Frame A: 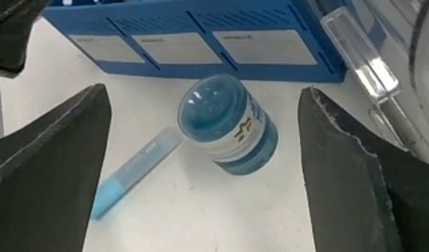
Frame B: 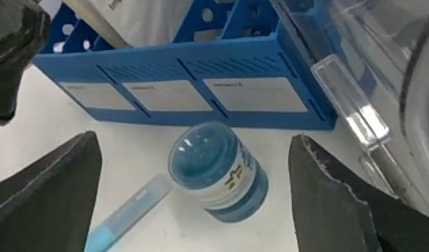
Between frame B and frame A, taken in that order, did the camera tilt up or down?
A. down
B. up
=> A
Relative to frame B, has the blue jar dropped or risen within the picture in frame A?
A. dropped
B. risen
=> B
